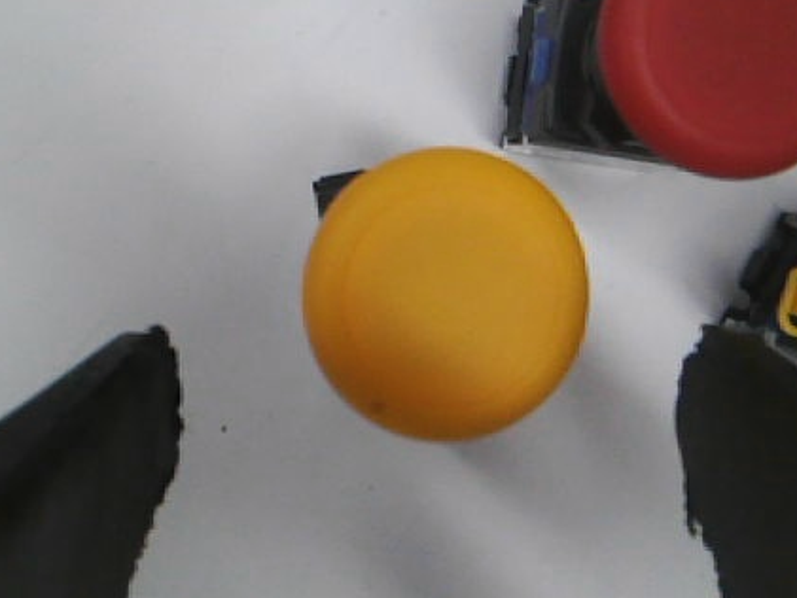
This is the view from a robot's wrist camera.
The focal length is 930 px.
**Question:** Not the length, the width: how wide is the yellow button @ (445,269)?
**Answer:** 1.5 in

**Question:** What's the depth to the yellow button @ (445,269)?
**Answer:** 4.7 in

